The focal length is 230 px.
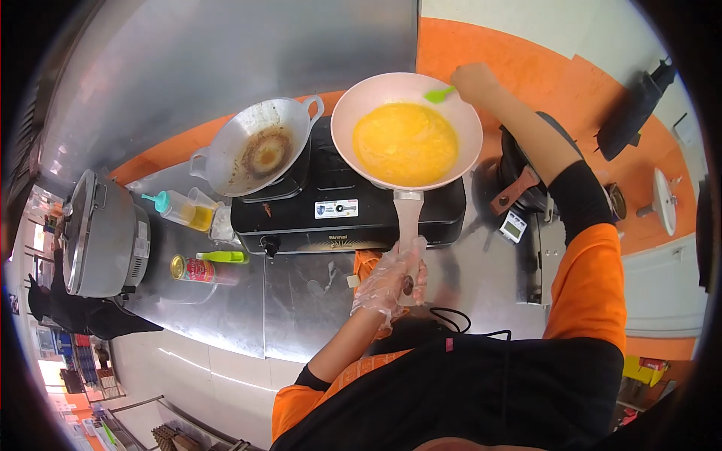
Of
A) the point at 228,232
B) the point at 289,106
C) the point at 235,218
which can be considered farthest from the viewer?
the point at 228,232

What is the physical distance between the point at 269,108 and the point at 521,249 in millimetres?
832

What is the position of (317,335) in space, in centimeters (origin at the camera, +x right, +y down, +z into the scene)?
(-11.1, 26.2, 55.2)

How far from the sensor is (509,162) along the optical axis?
0.474 m

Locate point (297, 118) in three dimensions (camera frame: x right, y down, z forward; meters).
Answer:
(-0.153, -0.277, 0.497)

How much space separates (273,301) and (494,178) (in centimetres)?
73.5

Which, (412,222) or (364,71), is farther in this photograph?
(364,71)

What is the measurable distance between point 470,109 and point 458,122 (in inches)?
1.69

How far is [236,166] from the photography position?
52.3 centimetres

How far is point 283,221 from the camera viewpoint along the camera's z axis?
20.68 inches

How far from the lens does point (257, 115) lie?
20.54 inches

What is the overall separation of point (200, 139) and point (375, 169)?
2.994 ft

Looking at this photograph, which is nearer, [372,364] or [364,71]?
[372,364]

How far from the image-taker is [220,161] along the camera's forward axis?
498mm

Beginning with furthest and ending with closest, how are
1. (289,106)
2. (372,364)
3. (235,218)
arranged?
1. (235,218)
2. (289,106)
3. (372,364)

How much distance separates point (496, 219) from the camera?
1.934 ft

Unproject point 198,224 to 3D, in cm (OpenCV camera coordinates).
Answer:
(-56.4, -3.3, 66.1)

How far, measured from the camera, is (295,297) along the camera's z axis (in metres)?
0.586

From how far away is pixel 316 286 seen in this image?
58.7cm

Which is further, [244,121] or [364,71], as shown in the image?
[364,71]

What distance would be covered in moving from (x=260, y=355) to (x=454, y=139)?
762 mm

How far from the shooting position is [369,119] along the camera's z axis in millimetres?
495

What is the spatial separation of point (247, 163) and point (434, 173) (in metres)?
0.462
